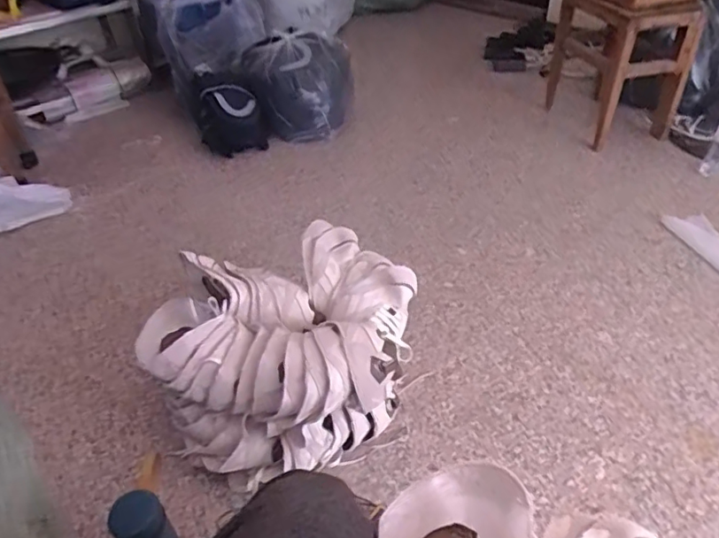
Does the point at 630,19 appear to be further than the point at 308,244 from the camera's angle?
Yes

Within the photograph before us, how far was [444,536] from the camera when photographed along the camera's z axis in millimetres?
517

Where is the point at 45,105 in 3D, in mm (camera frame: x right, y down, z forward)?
(-971, -505, 1707)

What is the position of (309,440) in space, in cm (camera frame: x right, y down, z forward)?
(-7.7, 26.3, 84.7)

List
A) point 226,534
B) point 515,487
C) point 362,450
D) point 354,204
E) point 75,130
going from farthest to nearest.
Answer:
1. point 75,130
2. point 354,204
3. point 362,450
4. point 515,487
5. point 226,534

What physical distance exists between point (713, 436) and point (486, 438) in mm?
392

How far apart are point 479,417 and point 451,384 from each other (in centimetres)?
8.4

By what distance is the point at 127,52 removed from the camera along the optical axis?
58.89 inches

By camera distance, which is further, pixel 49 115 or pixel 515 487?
pixel 49 115

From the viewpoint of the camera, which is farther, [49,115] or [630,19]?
[49,115]

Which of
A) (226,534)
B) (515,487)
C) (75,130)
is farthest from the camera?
(75,130)

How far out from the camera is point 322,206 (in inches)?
55.11

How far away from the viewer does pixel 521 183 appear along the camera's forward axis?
161.4 cm

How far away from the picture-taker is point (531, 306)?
1181 millimetres

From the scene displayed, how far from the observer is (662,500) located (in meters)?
0.884

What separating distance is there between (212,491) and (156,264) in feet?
1.980

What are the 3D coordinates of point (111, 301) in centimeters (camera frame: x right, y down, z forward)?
(-55.8, 7.3, 124.0)

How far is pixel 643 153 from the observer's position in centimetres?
160.8

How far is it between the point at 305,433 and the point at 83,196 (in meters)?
1.077

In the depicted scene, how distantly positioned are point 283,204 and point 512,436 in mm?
762

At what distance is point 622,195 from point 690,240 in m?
0.212

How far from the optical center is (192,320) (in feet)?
3.006

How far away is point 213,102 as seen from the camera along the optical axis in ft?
4.644
